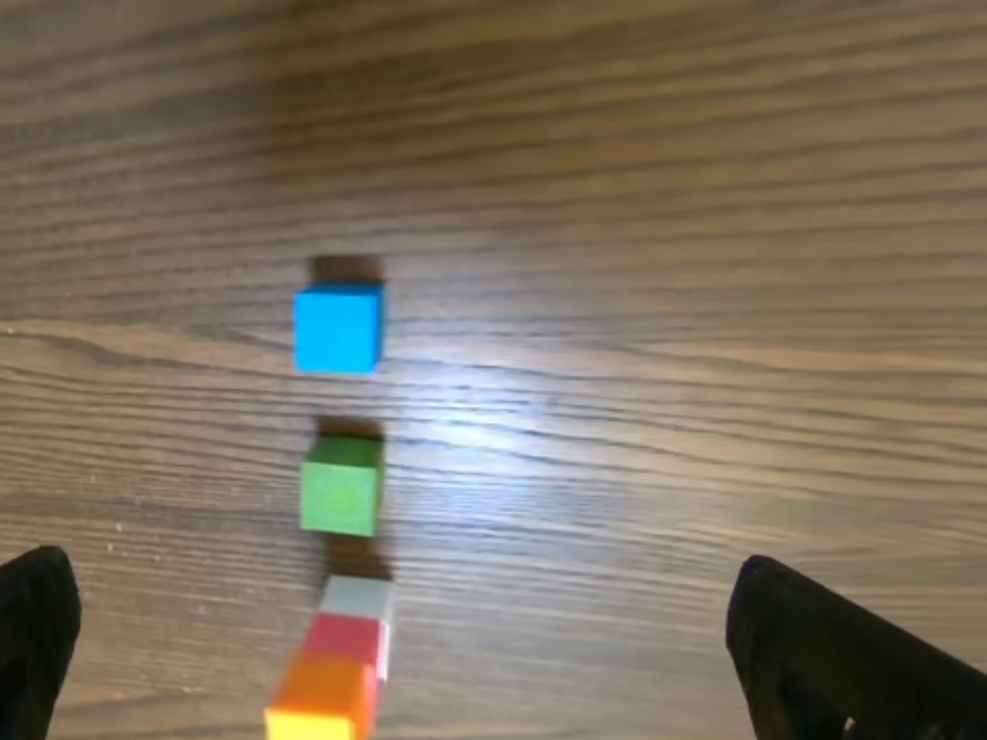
Query: tcp to the pale cube at <356, 599> along the approach axis, how far
No need to be exact. Say it as you would aloud.
Result: eleven centimetres
Query: Teleop question: on the wrist feed, do I drive up or down to aim at the pale cube at <356, 599>?
Result: down
Query: I need the approach-axis distance from the fingertips to the orange cube at <319, 697>. No need to be exact. Say it as you would aloud.
Result: six centimetres
Query: Does the orange cube at <319, 697> appear on the left or right relative to the tool tip?
Result: left
Query: Can you tell how far the red cube at <340, 638> is from the camera? No need to be exact. Say it as you would aloud.
Result: twenty-three centimetres
Query: sideways and vertical correction to aim the gripper at the red cube at <340, 638>? No need to be exact. Say it as you would aloud.
Result: left two centimetres, down eleven centimetres
Query: Give me the side offset to the pale cube at <356, 599>, measured from the fingertips. No need to be exact. Say it as you would aloud.
Result: left two centimetres
